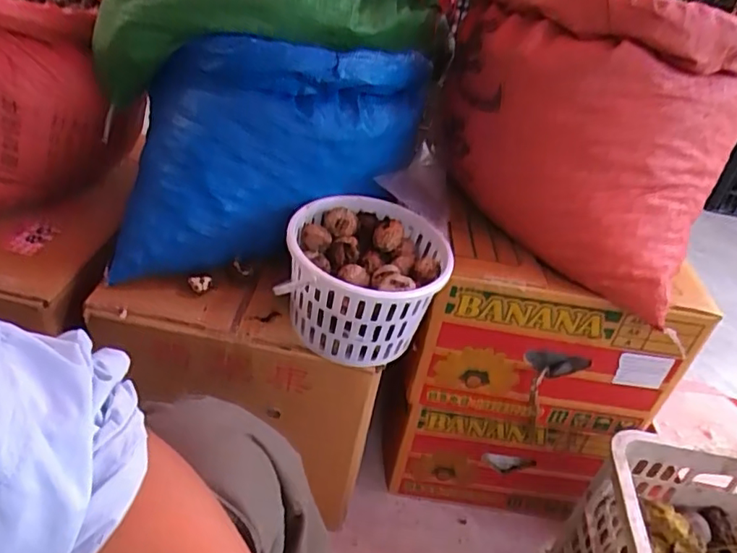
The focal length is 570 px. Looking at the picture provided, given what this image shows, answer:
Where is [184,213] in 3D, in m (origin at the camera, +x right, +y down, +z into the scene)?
(-0.198, -0.068, 0.611)

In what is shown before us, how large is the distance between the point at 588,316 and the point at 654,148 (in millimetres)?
189

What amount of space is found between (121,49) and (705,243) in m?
1.50

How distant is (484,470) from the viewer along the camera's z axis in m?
0.83

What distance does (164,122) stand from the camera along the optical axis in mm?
614

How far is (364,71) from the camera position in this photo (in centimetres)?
57.8

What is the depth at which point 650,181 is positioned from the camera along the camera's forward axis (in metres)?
0.59

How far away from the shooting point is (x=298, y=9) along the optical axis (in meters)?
0.55

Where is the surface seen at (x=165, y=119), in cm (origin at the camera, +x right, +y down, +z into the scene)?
(-21.7, -16.8, 61.0)

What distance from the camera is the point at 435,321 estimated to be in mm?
661

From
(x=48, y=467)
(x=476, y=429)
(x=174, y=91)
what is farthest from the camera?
(x=476, y=429)

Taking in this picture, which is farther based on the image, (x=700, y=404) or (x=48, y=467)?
(x=700, y=404)

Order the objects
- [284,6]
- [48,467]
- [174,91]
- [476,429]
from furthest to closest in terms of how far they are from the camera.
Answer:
1. [476,429]
2. [174,91]
3. [284,6]
4. [48,467]

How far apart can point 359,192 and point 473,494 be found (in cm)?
49.3

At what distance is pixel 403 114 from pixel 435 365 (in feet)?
0.97

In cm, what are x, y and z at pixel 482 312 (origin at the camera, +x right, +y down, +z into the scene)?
(12.9, 4.0, 65.2)

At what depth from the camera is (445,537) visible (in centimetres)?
83.1

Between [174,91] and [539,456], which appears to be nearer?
[174,91]

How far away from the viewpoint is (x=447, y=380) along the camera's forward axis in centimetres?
70.1

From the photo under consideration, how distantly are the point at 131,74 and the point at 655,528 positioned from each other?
2.578ft

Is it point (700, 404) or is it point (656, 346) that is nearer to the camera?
point (656, 346)

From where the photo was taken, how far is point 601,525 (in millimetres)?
686

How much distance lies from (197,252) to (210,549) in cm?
40.5
